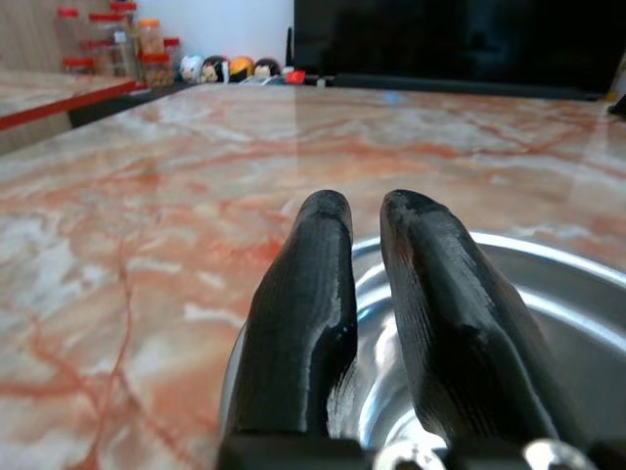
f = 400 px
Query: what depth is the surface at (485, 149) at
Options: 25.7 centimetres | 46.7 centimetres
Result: 46.7 centimetres
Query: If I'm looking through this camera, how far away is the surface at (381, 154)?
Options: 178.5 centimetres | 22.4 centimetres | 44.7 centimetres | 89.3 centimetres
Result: 44.7 centimetres
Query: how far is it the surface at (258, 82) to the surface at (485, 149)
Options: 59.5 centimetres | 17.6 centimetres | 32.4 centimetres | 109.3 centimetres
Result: 109.3 centimetres
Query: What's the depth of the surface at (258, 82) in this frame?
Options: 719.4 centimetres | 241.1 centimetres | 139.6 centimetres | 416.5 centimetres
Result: 139.6 centimetres
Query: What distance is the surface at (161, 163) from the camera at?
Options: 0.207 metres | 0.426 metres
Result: 0.426 metres
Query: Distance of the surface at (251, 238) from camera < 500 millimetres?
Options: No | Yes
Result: Yes
